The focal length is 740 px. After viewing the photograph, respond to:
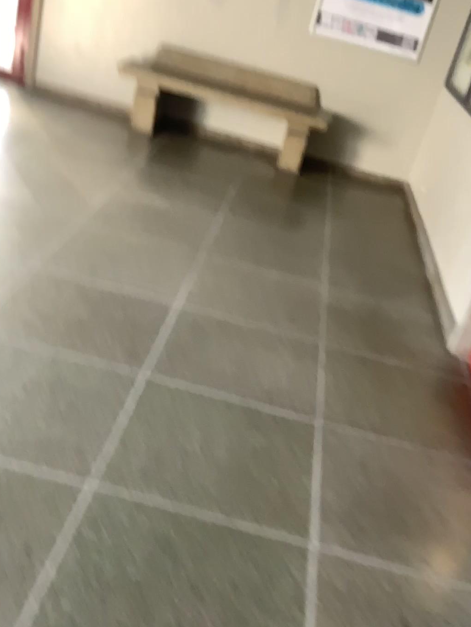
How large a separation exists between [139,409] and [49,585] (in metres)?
0.85

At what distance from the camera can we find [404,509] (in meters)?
2.44

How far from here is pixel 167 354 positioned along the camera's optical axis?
2.99m

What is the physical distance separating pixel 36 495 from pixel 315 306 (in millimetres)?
2038

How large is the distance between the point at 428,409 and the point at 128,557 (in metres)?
1.60

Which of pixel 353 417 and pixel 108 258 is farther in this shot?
pixel 108 258

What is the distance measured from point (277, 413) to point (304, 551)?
28.2 inches

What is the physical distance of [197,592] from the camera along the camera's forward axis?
6.29 feet

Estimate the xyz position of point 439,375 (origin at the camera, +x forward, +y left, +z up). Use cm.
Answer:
(342, -94, -29)

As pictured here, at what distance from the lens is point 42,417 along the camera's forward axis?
2.43m

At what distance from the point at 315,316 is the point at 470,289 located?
0.82m

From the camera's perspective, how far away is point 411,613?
6.65 feet

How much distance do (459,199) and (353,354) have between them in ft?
5.32

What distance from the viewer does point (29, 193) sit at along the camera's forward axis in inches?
171

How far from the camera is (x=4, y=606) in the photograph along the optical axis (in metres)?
1.74

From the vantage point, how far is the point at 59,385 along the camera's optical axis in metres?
2.61

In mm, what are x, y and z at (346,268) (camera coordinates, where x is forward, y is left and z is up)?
(4393, -651, 262)

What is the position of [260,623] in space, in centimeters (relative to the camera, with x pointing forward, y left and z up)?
(188, -6, -80)

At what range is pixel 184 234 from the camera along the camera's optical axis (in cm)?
429
